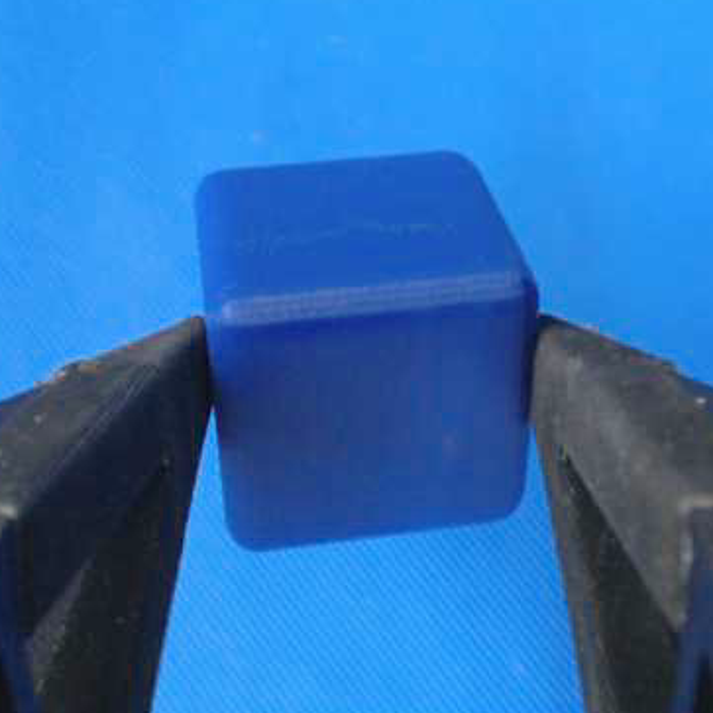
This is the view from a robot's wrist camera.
Q: Verify: width of the blue block > 0.066 meters? Yes or no?
A: no
Q: Estimate how far from the lens the blue block is. Answer in metres. Number only.
A: 0.127
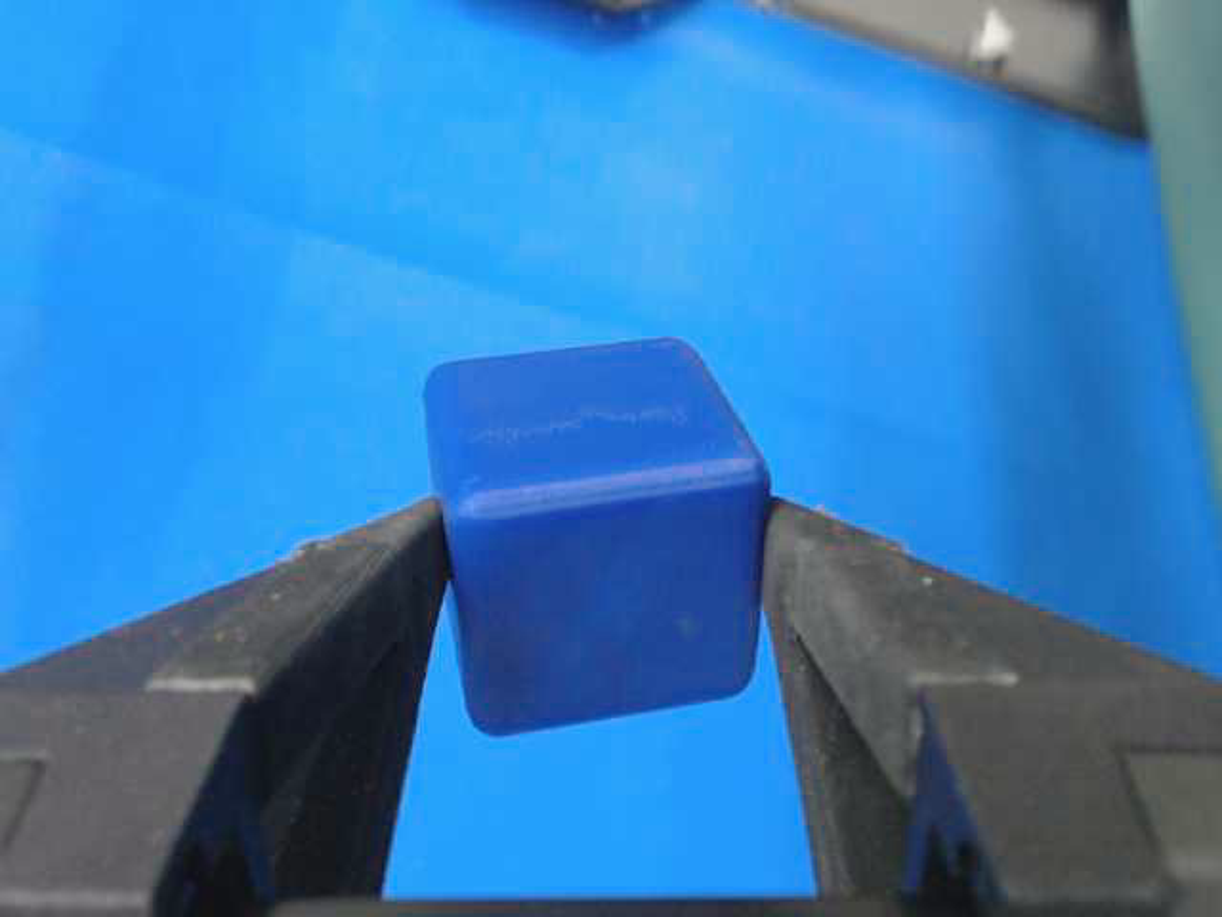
Q: Estimate how far from the lens the blue block is. Answer in metres. Number only.
A: 0.138
